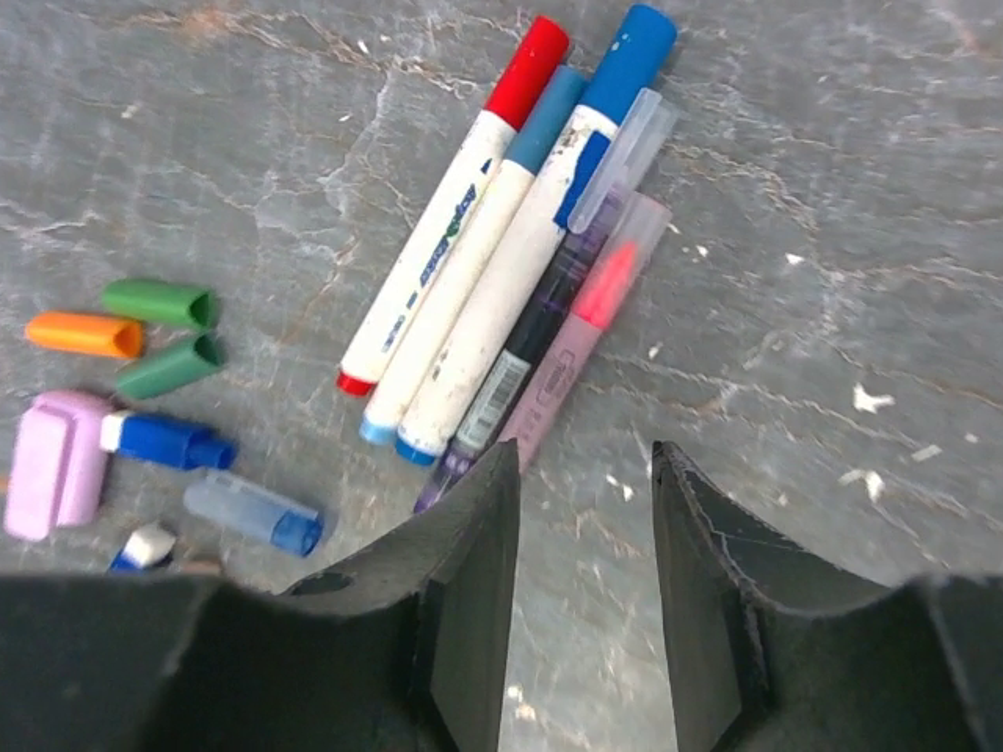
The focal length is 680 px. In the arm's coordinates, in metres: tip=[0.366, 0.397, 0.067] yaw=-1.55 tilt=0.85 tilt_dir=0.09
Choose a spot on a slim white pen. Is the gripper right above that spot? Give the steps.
Slim white pen: at (644, 38)
Going straight down, the gripper lands at: (603, 427)
Offset right in the image ≈ 0.012 m
Offset up in the image ≈ 0.107 m
Image right, in the arm's axes = (cos(yaw), sin(yaw)) = (cos(-1.55), sin(-1.55)) = (0.021, -1.000)
Image up, in the arm's axes = (-sin(yaw), cos(yaw)) = (1.000, 0.021)
Move = offset right * image right + offset up * image up = 0.012 * (0.021, -1.000) + 0.107 * (1.000, 0.021) = (0.107, -0.010) m
New position = tip + move = (0.366, 0.397) + (0.107, -0.010) = (0.473, 0.387) m
Length of the move = sqrt(0.107^2 + (-0.010)^2) = 0.107 m
Lined up (within 0.02 m)? 0.107 >= 0.02, so no
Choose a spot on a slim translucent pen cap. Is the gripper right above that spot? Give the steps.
Slim translucent pen cap: at (644, 220)
Going straight down, the gripper lands at: (603, 427)
Offset right in the image ≈ 0.012 m
Offset up in the image ≈ 0.060 m
Image right, in the arm's axes = (cos(yaw), sin(yaw)) = (cos(-1.55), sin(-1.55)) = (0.021, -1.000)
Image up, in the arm's axes = (-sin(yaw), cos(yaw)) = (1.000, 0.021)
Move = offset right * image right + offset up * image up = 0.012 * (0.021, -1.000) + 0.060 * (1.000, 0.021) = (0.060, -0.011) m
New position = tip + move = (0.366, 0.397) + (0.060, -0.011) = (0.426, 0.386) m
Length of the move = sqrt(0.060^2 + (-0.011)^2) = 0.061 m
Lined up (within 0.02 m)? 0.061 >= 0.02, so no
